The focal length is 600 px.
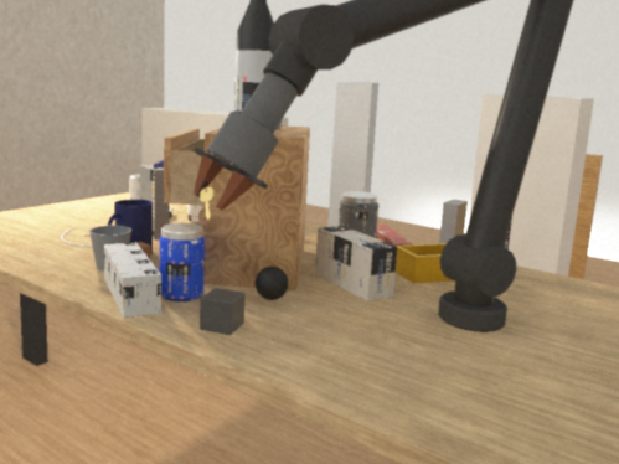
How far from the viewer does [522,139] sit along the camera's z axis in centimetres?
96.0

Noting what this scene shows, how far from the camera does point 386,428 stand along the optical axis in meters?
0.699

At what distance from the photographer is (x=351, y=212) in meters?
1.344

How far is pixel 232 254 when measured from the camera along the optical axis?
1.109 metres

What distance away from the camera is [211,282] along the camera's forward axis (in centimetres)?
112.4

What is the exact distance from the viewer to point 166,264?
1009 mm

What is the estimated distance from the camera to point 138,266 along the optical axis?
0.989 m

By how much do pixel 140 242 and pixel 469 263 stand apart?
2.167 feet

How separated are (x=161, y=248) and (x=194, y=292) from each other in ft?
0.307

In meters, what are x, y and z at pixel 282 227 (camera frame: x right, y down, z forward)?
(-0.050, -0.008, 1.093)

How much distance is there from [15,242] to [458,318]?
0.964 meters

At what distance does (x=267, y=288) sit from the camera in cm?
103.7

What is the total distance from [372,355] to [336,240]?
0.321m

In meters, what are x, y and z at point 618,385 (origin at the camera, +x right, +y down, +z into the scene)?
(0.407, 0.202, 0.851)

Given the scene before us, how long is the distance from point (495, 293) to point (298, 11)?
539 millimetres

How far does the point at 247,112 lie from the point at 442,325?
49.3cm

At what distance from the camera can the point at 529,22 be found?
953 mm

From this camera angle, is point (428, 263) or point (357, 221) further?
point (357, 221)

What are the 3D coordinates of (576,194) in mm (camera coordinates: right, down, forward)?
(1147, -167, 2718)
